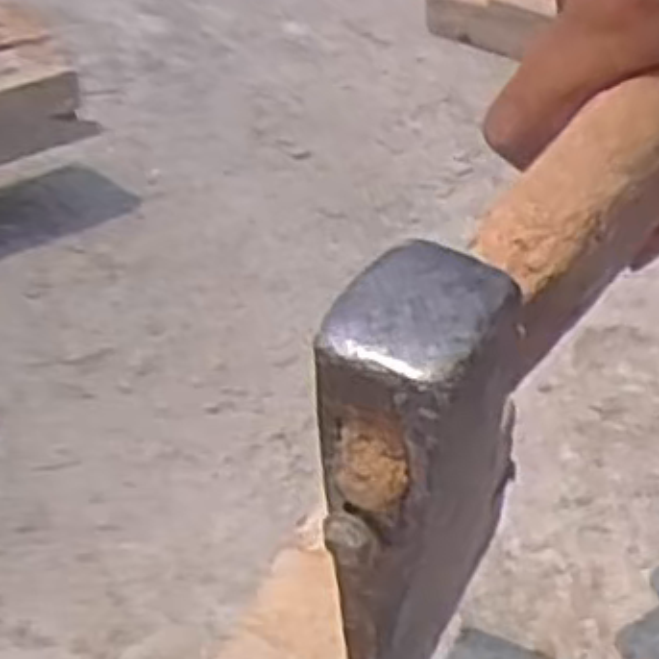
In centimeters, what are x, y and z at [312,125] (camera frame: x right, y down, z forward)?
(-1.0, -11.7, 71.2)

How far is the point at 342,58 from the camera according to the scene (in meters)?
0.79

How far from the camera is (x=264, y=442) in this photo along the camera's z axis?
0.51 meters

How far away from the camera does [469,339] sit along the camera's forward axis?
0.20m

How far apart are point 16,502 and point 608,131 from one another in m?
0.30

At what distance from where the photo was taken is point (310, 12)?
2.752 ft

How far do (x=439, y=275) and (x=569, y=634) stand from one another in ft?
0.88

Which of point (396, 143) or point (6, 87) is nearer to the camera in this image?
point (6, 87)

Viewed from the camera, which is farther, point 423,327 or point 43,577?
point 43,577

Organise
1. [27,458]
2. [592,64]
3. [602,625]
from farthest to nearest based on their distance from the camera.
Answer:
[27,458]
[602,625]
[592,64]

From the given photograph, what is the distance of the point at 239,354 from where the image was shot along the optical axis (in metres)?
0.55

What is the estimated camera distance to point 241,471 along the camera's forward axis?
0.50 m

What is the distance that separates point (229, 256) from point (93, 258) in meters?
0.07

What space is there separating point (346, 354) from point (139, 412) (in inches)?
12.98

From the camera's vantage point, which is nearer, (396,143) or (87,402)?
(87,402)

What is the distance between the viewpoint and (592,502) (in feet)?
1.64

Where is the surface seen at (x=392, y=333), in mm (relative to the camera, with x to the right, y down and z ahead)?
(10, 1, 205)

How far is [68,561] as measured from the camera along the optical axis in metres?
0.46

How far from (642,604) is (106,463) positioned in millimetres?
214

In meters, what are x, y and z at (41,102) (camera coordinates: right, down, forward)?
(-0.135, -0.106, 0.584)

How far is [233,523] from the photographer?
0.48 m

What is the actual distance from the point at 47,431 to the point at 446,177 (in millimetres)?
281

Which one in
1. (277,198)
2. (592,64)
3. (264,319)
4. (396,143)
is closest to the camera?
(592,64)
